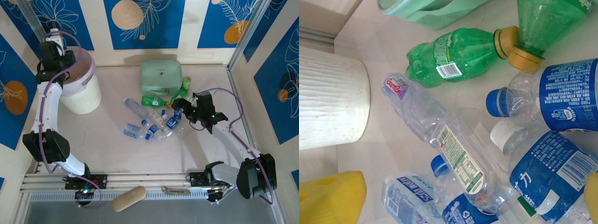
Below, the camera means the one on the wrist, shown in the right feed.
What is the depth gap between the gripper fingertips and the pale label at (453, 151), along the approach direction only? 11.8 cm ahead.
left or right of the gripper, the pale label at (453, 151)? Left for the pale label at (453, 151).
